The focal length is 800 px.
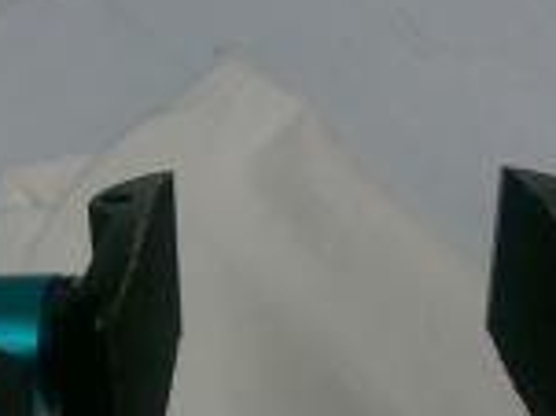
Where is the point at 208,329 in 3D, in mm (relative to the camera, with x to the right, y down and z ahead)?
(-19, 33, 217)

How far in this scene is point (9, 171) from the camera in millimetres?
262

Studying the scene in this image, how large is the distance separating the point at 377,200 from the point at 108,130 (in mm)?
93

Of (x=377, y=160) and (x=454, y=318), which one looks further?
(x=377, y=160)

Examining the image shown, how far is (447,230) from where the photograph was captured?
222 mm

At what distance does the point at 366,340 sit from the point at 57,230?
10.0 cm

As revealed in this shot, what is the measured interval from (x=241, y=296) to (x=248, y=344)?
0.048 feet

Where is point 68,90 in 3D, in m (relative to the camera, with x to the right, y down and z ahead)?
(-0.073, -0.041, 0.278)

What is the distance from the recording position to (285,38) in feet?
0.90

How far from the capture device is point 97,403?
0.08 meters

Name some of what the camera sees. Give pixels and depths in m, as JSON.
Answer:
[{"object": "shirt", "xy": [252, 112], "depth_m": 0.257}]

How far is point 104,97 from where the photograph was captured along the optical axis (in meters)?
0.27

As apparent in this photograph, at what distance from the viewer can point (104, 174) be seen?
250mm

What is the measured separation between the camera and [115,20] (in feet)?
0.96

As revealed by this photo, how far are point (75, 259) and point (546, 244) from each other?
16.8 centimetres

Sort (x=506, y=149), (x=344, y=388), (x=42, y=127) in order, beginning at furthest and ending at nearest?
1. (x=42, y=127)
2. (x=506, y=149)
3. (x=344, y=388)

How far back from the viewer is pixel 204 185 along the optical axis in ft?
0.80

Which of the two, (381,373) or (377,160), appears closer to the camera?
(381,373)
